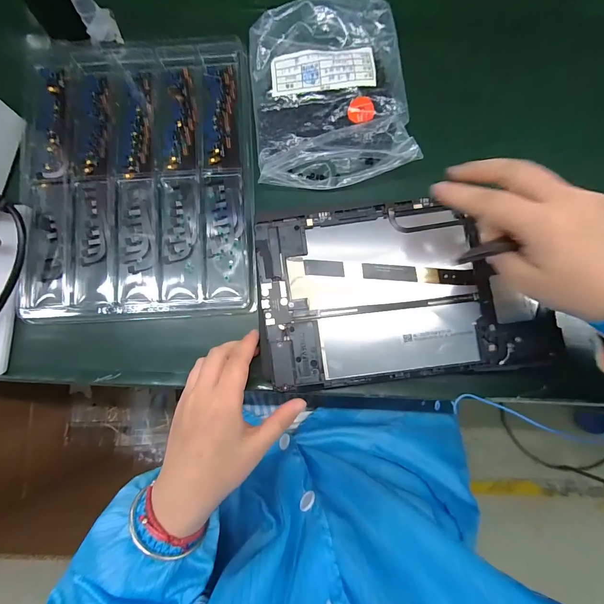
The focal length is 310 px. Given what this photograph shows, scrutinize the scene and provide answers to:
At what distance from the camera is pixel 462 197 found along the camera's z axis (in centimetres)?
22.8

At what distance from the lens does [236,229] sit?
0.980 ft

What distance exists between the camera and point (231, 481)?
0.215m

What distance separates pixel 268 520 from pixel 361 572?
9.7cm

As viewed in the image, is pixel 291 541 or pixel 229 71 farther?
pixel 229 71

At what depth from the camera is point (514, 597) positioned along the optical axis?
7.49 inches

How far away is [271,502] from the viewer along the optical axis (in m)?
0.294

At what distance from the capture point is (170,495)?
214mm

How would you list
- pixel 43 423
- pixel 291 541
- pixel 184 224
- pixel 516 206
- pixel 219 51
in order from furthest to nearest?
pixel 43 423 → pixel 219 51 → pixel 184 224 → pixel 291 541 → pixel 516 206

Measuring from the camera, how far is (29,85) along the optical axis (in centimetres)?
30.9

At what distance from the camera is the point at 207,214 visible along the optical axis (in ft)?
0.983

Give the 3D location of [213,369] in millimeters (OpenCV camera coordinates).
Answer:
(-70, 53, 238)

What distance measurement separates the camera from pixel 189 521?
0.211m

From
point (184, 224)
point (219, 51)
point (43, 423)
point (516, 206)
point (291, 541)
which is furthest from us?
point (43, 423)

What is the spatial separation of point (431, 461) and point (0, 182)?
0.576 m

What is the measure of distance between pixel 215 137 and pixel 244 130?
29 millimetres

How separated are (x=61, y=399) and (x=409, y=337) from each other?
2.718ft

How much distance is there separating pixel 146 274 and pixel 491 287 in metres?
0.308

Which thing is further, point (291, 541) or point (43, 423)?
point (43, 423)

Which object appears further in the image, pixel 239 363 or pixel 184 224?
pixel 184 224

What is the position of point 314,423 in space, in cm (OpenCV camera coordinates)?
(1.5, 16.4, 41.3)

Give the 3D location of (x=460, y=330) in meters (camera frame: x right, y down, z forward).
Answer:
(0.131, 0.025, 0.271)

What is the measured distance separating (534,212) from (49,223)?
404 mm
